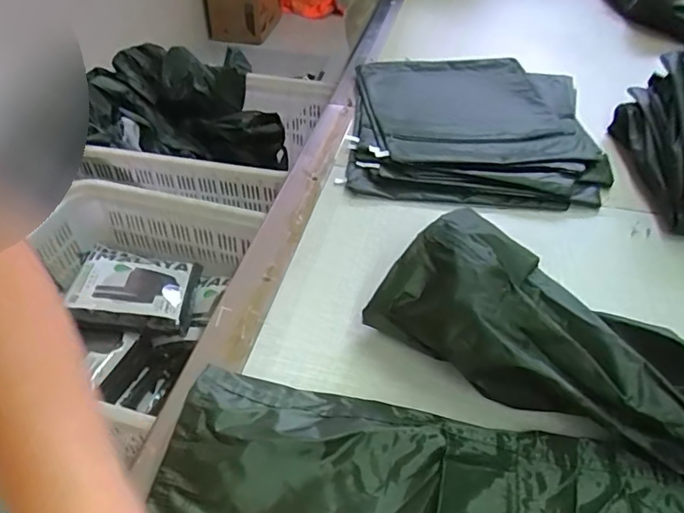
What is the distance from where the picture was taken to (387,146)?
0.677 meters

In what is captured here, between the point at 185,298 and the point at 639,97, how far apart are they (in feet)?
3.209

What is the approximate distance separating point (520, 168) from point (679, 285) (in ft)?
0.711

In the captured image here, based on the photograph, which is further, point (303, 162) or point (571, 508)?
point (303, 162)

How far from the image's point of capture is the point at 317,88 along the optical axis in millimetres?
1762

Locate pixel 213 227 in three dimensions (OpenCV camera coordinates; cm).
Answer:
(-32.0, -7.3, 132.3)

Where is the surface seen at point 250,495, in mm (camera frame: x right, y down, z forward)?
(-61, 160, 356)

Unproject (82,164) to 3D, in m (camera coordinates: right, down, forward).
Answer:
(-0.742, -0.264, 1.518)

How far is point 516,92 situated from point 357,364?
0.579m

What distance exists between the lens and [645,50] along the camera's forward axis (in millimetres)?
1087

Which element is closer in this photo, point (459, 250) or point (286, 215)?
point (459, 250)

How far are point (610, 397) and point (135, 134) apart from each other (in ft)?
4.986

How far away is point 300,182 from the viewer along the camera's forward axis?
0.662m

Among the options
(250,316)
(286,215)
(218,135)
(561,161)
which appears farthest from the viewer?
(218,135)

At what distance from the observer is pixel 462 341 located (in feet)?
1.290

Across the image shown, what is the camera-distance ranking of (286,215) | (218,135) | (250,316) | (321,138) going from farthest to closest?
(218,135) → (321,138) → (286,215) → (250,316)

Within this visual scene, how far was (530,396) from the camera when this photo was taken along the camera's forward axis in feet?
1.340

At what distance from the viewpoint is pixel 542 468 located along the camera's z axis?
385 mm

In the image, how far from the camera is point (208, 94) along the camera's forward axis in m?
1.738

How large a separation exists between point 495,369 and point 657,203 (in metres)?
0.380

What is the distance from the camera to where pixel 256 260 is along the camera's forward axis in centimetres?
54.6

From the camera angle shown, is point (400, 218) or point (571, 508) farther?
point (400, 218)

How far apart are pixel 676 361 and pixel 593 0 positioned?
43.43 inches
